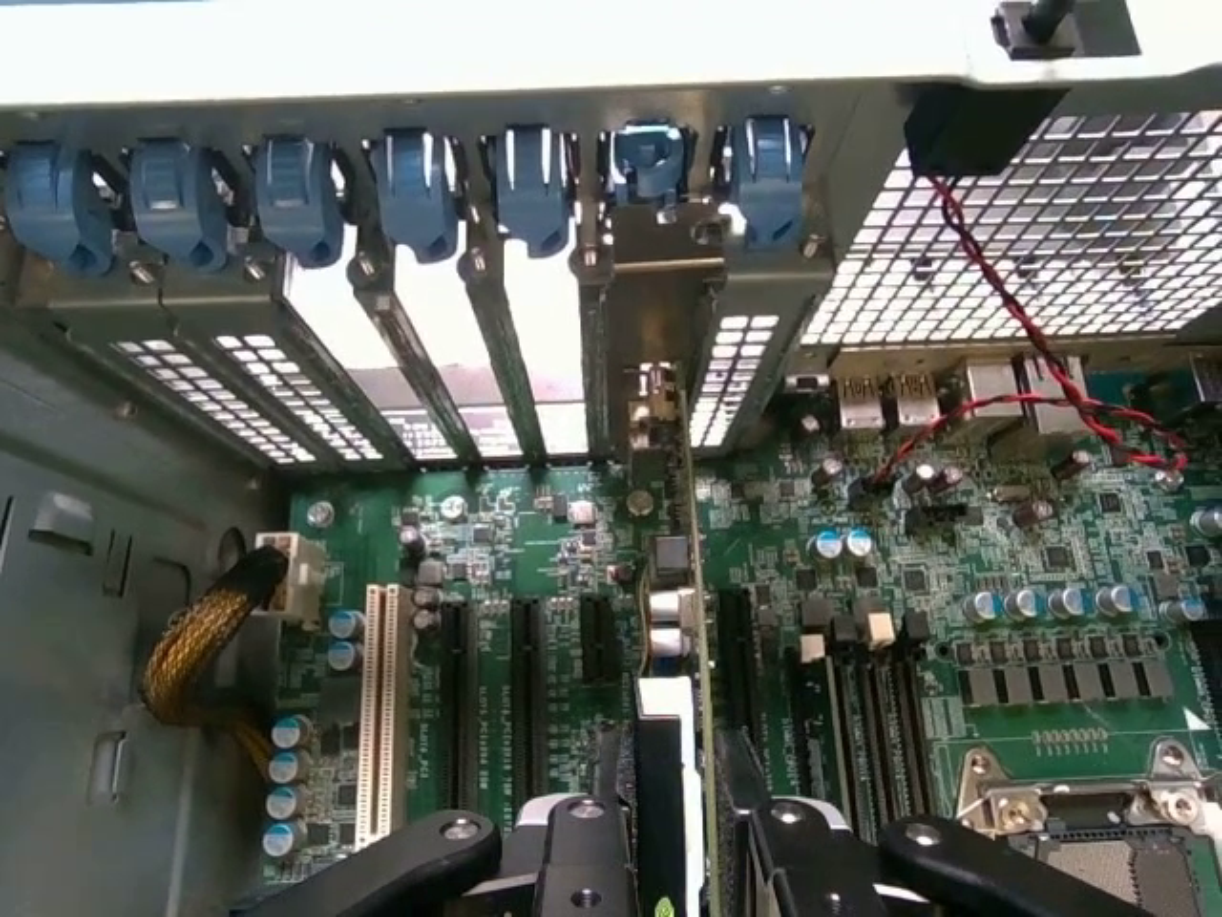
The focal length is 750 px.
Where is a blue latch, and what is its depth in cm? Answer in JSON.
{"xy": [62, 220], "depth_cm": 12.3}
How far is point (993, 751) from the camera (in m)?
0.21
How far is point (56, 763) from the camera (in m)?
0.14
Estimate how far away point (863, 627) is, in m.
0.21
